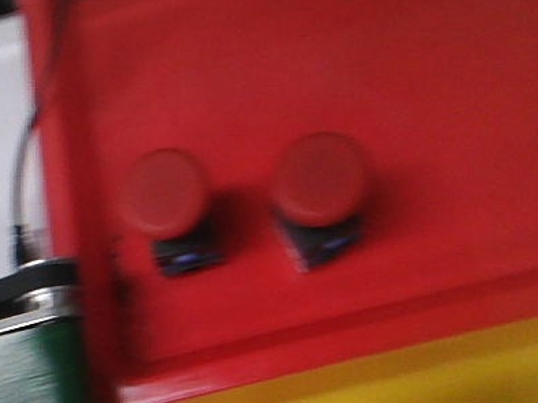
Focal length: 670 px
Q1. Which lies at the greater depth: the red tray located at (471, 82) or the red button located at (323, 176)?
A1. red tray

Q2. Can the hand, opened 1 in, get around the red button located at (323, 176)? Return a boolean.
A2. false

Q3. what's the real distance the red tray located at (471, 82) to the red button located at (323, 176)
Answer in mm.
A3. 137

